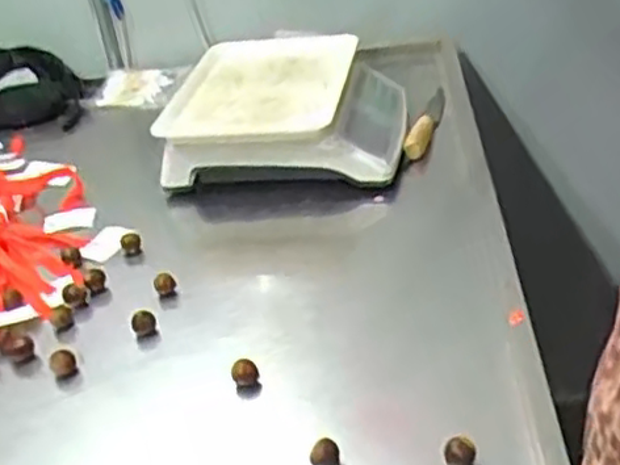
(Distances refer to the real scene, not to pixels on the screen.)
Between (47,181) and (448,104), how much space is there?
0.52 m

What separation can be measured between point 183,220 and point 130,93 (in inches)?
13.45

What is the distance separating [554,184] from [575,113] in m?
0.12

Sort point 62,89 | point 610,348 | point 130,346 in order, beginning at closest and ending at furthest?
point 610,348, point 130,346, point 62,89

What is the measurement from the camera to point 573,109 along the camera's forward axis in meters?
1.27

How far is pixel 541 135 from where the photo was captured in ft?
4.13

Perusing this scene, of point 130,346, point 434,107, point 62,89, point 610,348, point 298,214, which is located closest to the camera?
point 610,348

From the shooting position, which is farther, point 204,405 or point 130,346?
point 130,346

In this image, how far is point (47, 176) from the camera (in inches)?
39.10

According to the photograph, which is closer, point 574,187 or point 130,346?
point 130,346

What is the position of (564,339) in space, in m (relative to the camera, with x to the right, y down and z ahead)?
(0.410, 0.173, 1.318)

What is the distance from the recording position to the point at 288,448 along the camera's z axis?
63.9cm

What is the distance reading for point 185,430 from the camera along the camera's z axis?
66.8 centimetres

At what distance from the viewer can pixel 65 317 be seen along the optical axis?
2.603 ft

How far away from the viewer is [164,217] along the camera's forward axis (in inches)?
37.29

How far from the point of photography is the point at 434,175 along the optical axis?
1044mm

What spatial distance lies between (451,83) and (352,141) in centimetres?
26.0

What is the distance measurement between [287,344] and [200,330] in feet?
0.28

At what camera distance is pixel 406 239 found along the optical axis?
1.05 meters

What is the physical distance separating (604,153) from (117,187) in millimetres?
778

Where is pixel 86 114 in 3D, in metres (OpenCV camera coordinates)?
(-0.327, -0.172, 1.196)

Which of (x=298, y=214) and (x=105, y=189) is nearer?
(x=298, y=214)

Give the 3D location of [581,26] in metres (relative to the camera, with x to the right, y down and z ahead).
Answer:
(0.411, -0.312, 1.235)
